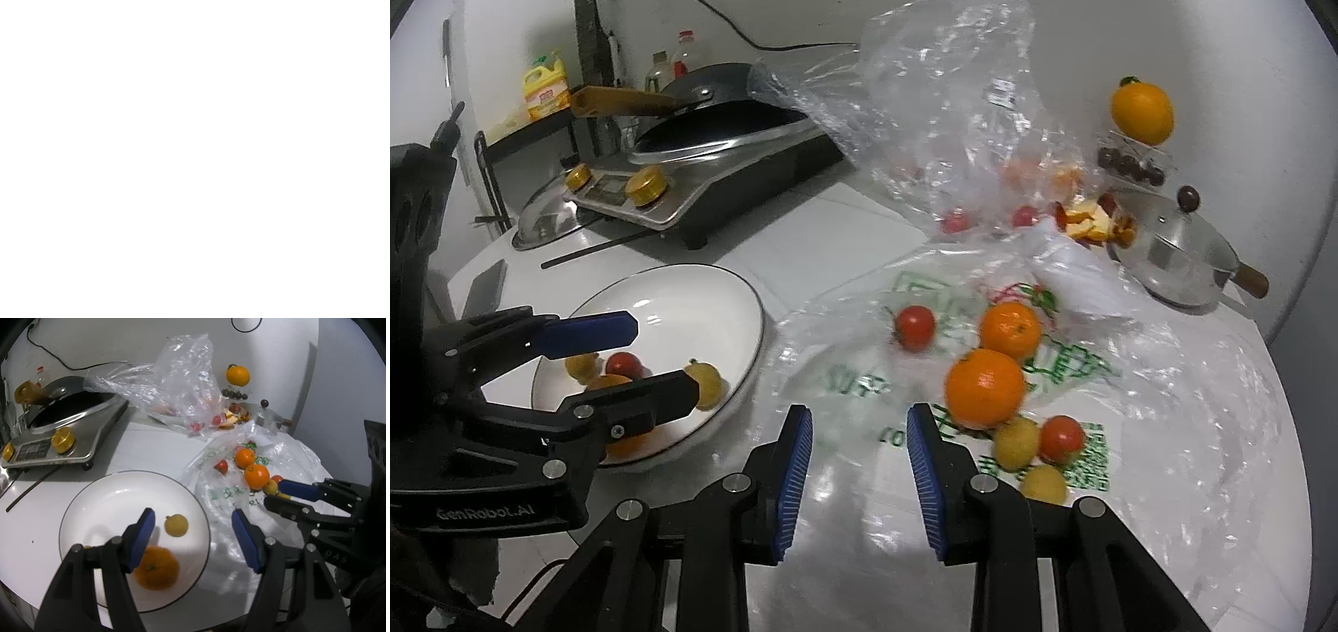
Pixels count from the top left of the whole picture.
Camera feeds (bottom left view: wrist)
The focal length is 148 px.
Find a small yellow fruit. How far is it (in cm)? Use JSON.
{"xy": [176, 525], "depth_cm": 15.0}
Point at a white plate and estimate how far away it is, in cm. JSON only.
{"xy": [101, 492], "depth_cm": 17.5}
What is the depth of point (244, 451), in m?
0.269
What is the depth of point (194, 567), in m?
0.121
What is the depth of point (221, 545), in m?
0.163
